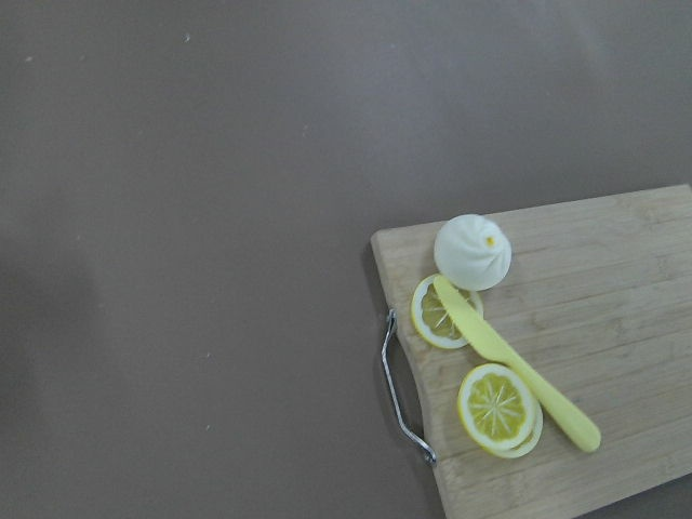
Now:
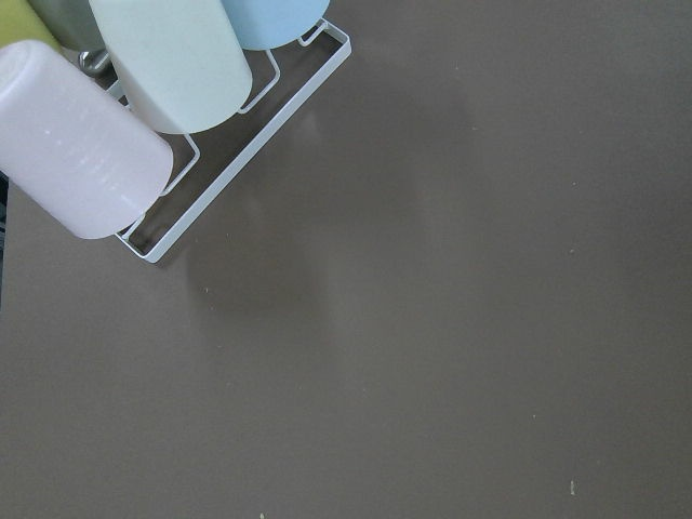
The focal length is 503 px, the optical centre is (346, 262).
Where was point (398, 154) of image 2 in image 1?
[11, 345]
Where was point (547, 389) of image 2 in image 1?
out of view
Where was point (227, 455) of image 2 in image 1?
out of view
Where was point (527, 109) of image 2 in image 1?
[157, 281]
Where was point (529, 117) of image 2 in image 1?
[160, 289]
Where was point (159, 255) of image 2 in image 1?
out of view
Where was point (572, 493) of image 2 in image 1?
out of view
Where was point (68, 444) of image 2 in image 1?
out of view
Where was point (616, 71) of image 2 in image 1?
[245, 236]
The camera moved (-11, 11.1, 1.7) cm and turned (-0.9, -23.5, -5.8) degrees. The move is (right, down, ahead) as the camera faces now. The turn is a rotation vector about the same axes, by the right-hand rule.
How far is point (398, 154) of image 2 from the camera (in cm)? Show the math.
Same point in image 1: (11, 345)
Lens distortion: small
Corrected for the turn = (11, 345) rotated by (0.9, 23.5, 5.8) degrees = (251, 305)
Shift in y = 305 - 154 = 151 px
Pixels from centre = 305 - 262 = 43 px
Depth = (focal length * move down - pixels from centre * move ahead) / shift = (503 * 11.1 - 43 * 1.7) / 151 = (5583.3 - 73.1) / 151 = 5510.2 / 151 = 36.5 cm
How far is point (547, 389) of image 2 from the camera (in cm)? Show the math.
Same point in image 1: out of view, so can't triangulate
Depth by eye ≈ 30.6 cm
